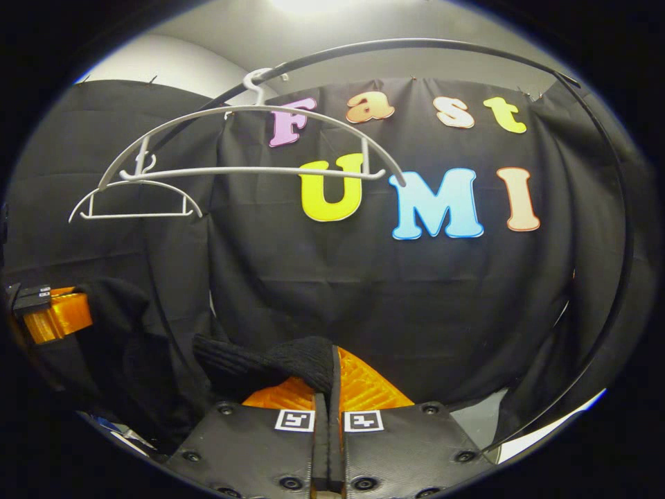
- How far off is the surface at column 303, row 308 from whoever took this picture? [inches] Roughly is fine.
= 34
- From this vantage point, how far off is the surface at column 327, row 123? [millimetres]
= 912
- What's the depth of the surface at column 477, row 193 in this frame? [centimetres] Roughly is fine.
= 69
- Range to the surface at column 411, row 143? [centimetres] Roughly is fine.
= 79
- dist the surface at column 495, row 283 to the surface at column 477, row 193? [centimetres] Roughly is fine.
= 40
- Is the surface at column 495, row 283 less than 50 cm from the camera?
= no
